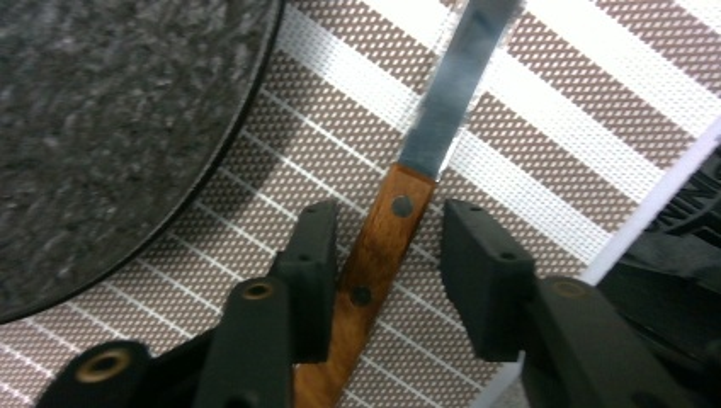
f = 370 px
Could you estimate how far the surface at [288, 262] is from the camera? Depth: 6.8 cm.
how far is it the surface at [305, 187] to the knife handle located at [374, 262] Around 3.4 cm.
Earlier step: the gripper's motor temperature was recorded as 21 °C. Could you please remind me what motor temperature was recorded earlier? 21 °C
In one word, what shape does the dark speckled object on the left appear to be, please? Round
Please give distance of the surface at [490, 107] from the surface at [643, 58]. roughly 4.2 cm
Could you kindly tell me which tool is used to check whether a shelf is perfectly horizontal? A spirit level
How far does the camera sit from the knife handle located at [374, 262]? Close to 9.3 cm.
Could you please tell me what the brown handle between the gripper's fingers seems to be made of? Wood
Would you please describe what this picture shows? Two black gripper fingers are on either side of the wooden handle of a metal utensil on a brown and white patterned surface, with a dark, speckled round object at the left.
